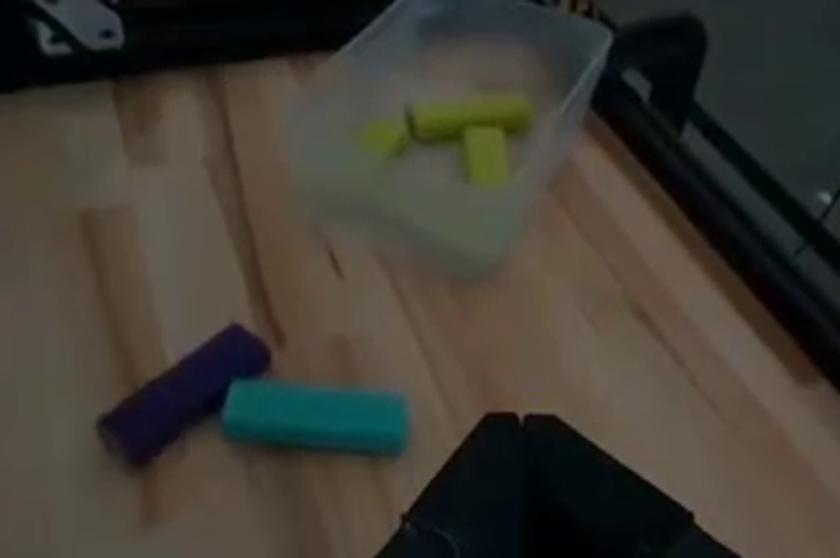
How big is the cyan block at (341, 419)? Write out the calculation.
Real span: about 7.6 cm
Opposite edges: (223, 409), (407, 425)
Span in the image = sqrt((407 - 223)^2 + (425 - 409)^2) = 185 px
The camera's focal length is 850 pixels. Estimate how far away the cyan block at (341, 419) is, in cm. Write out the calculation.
Depth = focal length * real span / span in the image = 850 * 7.6 / 185 = 34.9 cm
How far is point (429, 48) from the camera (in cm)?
54.6
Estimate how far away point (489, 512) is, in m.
0.076
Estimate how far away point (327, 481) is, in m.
0.344
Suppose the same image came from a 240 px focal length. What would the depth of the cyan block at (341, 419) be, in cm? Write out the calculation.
Depth = focal length * real span / span in the image = 240 * 7.6 / 185 = 9.9 cm
